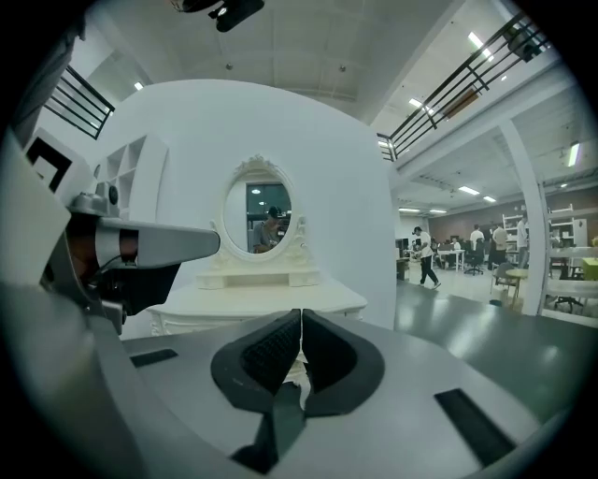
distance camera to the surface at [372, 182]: 1033 mm
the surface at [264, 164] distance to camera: 880 mm
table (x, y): [267, 301]
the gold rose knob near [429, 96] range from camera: Not visible
